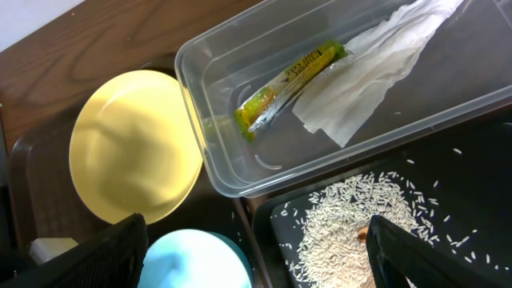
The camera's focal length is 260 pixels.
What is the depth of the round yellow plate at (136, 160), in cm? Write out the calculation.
Physical span ≈ 18.4 cm
Opposite edges: (109, 80), (153, 222)
Span in the image = √((153 − 109)² + (222 − 80)²) = 149 px
Distance from the camera = focal length × physical span ÷ span in the image = 260 × 18.4 ÷ 149 = 32.1 cm
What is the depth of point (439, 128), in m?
0.245
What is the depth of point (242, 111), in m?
0.277
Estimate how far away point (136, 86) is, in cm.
33.0
